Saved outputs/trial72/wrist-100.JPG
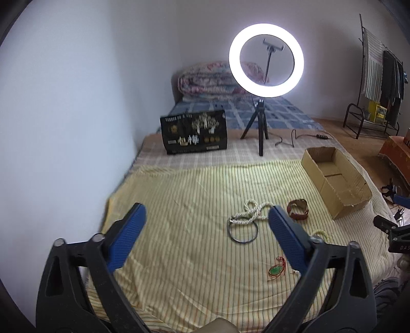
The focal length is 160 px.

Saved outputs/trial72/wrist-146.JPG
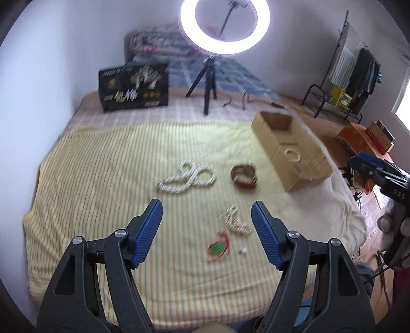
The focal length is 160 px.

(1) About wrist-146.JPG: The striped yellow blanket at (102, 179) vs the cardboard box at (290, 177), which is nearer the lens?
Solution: striped yellow blanket
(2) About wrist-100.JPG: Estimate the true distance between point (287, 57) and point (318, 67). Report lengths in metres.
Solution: 0.46
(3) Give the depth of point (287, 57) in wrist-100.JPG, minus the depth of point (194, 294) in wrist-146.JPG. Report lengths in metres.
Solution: 1.15
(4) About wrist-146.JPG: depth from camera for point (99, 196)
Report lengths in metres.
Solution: 0.26
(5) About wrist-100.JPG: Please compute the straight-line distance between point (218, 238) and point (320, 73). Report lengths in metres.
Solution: 2.16
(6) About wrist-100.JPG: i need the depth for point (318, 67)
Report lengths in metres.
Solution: 1.32
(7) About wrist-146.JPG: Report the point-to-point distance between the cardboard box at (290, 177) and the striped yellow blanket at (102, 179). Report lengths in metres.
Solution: 0.41
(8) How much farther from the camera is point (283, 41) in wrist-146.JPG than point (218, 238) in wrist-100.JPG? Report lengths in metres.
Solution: 0.99
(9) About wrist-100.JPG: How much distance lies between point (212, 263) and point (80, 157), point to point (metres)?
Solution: 0.39
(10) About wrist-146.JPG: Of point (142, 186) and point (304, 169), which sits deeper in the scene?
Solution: point (304, 169)
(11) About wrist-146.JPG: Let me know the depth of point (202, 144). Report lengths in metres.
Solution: 0.40
